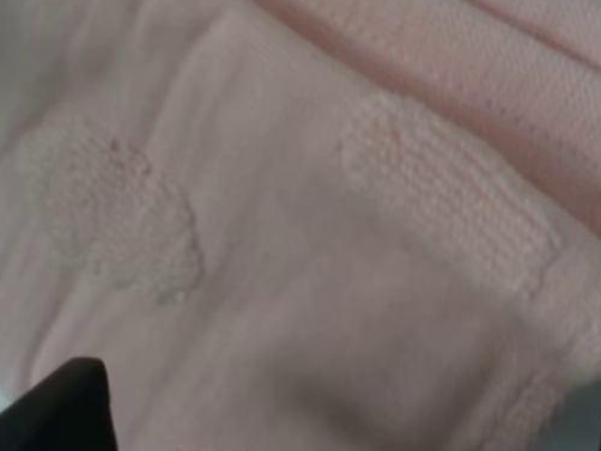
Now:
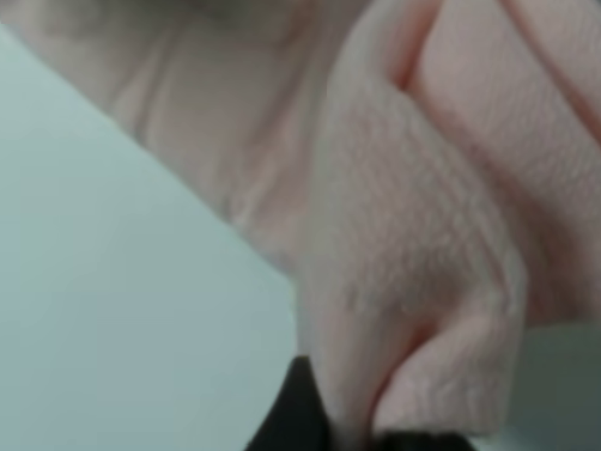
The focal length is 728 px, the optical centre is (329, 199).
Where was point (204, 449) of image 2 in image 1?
out of view
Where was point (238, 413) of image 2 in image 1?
out of view
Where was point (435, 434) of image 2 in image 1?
on the gripper
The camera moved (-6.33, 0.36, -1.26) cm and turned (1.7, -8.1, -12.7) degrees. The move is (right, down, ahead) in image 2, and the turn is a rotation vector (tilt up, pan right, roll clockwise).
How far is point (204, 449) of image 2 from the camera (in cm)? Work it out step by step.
Same point in image 1: out of view, so can't triangulate
Depth by eye ≈ 22.0 cm
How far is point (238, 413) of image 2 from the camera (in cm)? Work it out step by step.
Same point in image 1: out of view, so can't triangulate
Depth by eye ≈ 21.2 cm
